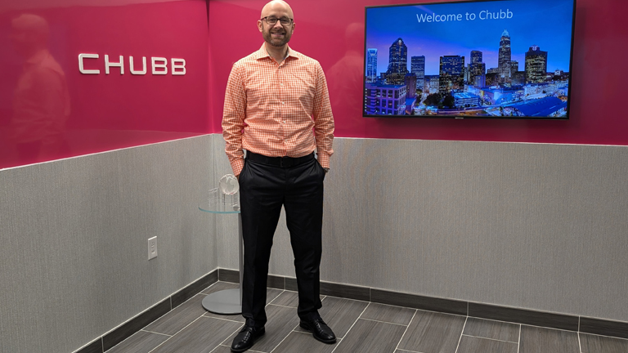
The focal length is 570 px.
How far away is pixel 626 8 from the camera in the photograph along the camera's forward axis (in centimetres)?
295

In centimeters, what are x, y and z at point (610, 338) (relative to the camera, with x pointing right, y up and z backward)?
(163, -89, -317)

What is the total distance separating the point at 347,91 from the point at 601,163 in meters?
1.49

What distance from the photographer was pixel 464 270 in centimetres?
345

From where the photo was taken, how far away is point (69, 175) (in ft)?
8.97

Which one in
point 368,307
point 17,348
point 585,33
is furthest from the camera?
point 368,307

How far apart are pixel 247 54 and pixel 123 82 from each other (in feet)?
3.12

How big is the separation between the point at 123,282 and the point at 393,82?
74.7 inches

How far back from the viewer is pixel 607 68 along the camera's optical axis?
3.02 m

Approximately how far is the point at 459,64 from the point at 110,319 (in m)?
2.35

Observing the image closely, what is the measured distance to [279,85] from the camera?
2952mm

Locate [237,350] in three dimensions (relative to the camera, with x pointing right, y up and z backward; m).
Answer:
(-0.40, -0.90, -2.99)

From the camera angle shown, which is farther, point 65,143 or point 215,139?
point 215,139

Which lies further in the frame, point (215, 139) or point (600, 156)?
point (215, 139)

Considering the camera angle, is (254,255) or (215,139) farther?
(215,139)

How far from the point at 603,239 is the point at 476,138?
869mm

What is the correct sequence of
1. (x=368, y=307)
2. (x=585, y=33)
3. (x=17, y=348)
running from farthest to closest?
(x=368, y=307) > (x=585, y=33) > (x=17, y=348)

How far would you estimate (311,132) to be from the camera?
3.08m

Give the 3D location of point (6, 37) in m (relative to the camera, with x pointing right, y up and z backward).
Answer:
(-1.29, 0.58, -2.40)

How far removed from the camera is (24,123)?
8.23 ft

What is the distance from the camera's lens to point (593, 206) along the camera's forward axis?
3131 millimetres

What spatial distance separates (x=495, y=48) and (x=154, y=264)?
2.30m

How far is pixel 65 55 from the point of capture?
2.69 m
